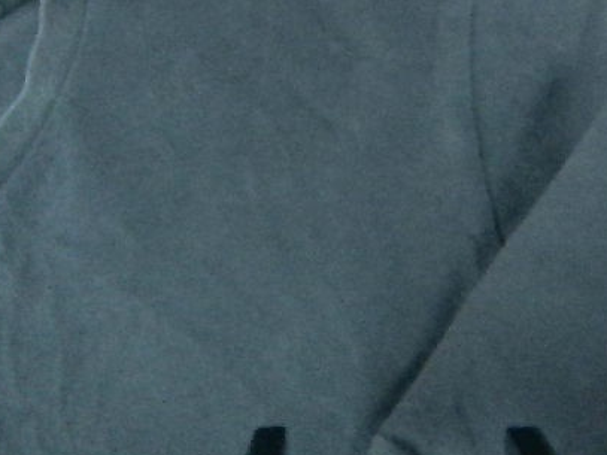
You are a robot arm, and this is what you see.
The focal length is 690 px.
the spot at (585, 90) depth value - 19.8cm
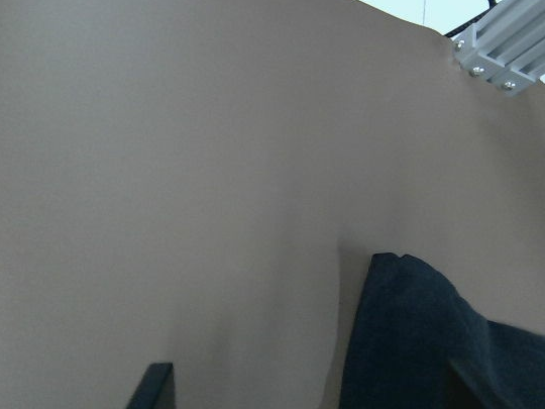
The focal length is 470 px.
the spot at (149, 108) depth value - 27.3cm
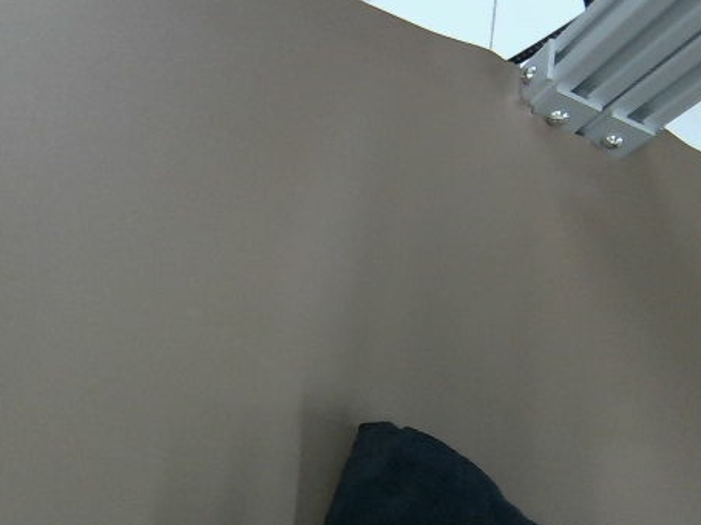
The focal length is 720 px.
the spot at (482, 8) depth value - 49.2cm
